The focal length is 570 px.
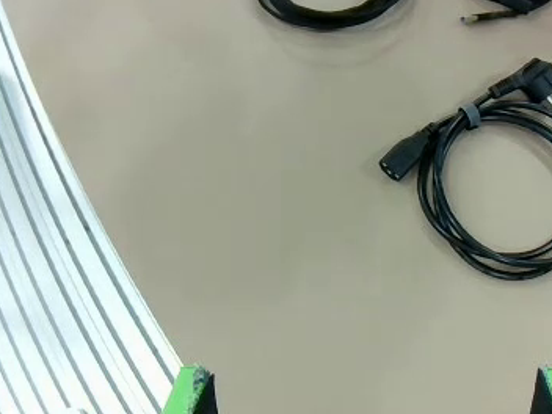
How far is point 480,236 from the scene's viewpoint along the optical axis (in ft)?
1.42

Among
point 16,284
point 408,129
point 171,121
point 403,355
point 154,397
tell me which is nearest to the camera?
point 403,355

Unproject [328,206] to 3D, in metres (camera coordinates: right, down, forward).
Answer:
(0.043, -0.001, 0.458)

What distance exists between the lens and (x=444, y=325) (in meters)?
0.41

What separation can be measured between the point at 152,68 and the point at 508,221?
1.171 ft

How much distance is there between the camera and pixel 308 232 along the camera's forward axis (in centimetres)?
45.2

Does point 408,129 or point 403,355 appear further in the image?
point 408,129

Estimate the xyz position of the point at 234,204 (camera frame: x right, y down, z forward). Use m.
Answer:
(-0.035, -0.002, 0.469)

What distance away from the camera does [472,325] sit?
16.12 inches

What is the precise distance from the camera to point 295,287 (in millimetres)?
438

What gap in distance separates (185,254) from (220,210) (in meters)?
0.05

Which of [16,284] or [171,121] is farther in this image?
[16,284]

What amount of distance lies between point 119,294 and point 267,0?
349mm

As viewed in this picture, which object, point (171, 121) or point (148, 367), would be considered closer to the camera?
point (171, 121)

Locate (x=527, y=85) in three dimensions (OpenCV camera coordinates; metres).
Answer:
(0.215, -0.108, 0.447)

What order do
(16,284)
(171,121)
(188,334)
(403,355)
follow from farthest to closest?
(16,284) → (171,121) → (188,334) → (403,355)

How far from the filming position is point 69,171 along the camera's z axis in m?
0.68

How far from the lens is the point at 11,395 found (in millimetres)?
586

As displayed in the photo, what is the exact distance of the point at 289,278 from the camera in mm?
441

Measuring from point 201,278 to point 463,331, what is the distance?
0.21m

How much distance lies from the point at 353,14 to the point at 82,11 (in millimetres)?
296

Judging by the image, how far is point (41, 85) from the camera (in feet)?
1.78

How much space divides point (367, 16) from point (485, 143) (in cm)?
16.4
